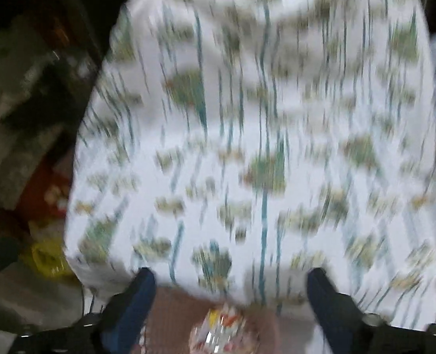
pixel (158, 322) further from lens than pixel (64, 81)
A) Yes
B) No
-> B)
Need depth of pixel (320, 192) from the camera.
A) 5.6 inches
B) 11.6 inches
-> B)
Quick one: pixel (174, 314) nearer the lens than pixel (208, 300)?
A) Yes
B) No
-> B)
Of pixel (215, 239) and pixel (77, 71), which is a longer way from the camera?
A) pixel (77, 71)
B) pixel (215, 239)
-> A)
